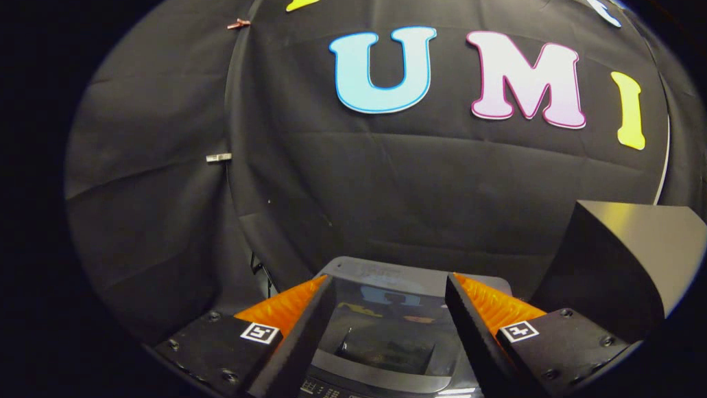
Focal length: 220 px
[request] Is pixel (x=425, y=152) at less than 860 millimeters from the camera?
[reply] Yep
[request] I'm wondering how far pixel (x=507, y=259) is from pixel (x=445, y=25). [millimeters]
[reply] Somewhere around 846 millimeters.
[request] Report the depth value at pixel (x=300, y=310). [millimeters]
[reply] 104 millimeters from the camera.
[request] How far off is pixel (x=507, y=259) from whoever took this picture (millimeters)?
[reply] About 566 millimeters.
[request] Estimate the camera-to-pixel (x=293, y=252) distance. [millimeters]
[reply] About 969 millimeters.
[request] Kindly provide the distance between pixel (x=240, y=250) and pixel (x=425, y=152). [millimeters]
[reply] 935 millimeters
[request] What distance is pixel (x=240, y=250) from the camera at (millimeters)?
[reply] Around 953 millimeters.
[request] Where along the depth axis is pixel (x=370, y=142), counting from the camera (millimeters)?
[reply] It's 622 millimeters away.
